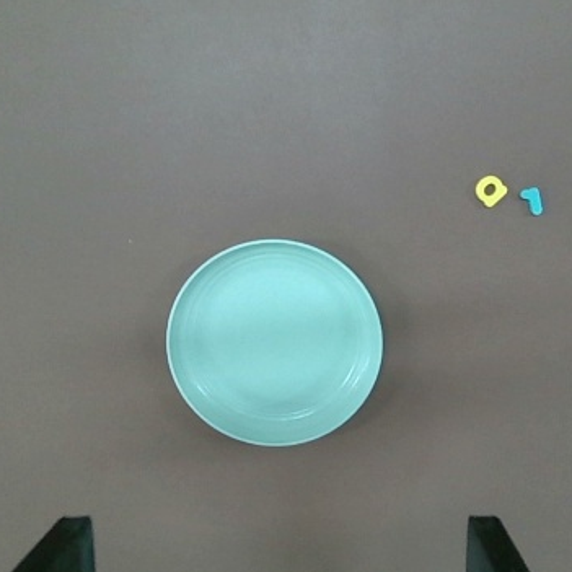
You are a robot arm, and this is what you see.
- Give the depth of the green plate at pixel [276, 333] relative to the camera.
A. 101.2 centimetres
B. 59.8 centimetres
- B. 59.8 centimetres
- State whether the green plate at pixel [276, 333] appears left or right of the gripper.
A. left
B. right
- A. left
